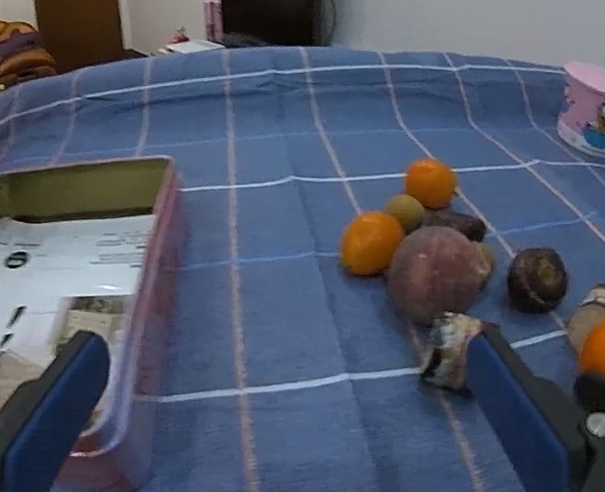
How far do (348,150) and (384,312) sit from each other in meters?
0.201

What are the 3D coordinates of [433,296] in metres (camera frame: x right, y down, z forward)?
(0.062, 0.024, 0.197)

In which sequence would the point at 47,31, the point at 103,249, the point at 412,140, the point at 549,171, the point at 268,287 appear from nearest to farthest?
1. the point at 268,287
2. the point at 103,249
3. the point at 549,171
4. the point at 412,140
5. the point at 47,31

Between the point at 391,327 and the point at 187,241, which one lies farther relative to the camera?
the point at 187,241

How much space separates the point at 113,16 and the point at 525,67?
4.394m

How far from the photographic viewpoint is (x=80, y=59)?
11.907 ft

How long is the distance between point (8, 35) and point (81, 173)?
3766mm

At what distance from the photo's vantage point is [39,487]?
2.58 inches

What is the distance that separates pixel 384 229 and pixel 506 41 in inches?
45.86

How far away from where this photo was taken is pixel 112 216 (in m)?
0.291

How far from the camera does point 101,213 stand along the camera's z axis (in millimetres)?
289

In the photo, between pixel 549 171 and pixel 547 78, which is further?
pixel 547 78

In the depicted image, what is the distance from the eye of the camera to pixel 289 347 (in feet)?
0.675

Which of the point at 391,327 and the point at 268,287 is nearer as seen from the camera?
the point at 391,327

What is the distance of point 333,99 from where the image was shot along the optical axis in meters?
0.440

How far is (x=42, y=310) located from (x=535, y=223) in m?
0.339

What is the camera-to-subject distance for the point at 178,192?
258 millimetres

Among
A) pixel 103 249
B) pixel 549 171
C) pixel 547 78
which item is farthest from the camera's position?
pixel 547 78

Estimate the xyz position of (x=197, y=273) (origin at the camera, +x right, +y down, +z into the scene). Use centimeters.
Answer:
(-6.2, 1.7, 24.9)

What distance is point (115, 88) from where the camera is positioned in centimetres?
42.3

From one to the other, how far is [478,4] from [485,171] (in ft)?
3.496

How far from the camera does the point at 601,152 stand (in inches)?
15.54

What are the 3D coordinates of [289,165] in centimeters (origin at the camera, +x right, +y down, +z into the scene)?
(-1.1, -6.8, 35.8)
